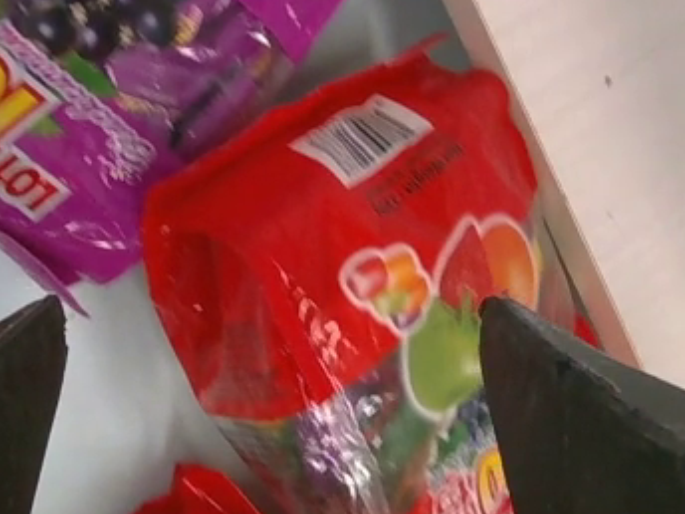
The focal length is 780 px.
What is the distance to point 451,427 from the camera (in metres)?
0.241

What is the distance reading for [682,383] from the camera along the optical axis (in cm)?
30.9

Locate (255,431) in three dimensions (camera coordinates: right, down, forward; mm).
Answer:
(-25, 49, 221)

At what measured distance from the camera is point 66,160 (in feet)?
0.691

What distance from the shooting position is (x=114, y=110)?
214mm

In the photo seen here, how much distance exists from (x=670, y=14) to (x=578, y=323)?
12.5cm

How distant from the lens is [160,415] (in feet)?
0.919

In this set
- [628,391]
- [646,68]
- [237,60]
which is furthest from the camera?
[646,68]

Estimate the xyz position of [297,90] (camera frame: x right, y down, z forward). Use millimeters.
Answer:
(-18, -65, 300)

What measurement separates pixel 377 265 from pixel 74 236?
85 millimetres

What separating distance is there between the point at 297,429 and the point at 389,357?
1.26 inches

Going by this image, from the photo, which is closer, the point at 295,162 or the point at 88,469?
the point at 295,162

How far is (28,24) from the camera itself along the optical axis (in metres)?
0.204

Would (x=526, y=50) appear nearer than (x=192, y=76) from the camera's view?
No

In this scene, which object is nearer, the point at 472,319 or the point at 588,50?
the point at 472,319

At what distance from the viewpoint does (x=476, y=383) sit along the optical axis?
0.244m

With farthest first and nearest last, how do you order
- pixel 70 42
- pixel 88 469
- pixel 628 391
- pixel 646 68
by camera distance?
pixel 646 68 > pixel 88 469 > pixel 70 42 > pixel 628 391

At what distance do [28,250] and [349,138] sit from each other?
0.099m

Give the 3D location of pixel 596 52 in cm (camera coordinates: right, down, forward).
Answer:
(9.3, -7.5, 29.0)

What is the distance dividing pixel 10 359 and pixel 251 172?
11.6 centimetres

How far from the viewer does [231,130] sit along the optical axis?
235 mm

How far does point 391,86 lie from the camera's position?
262mm
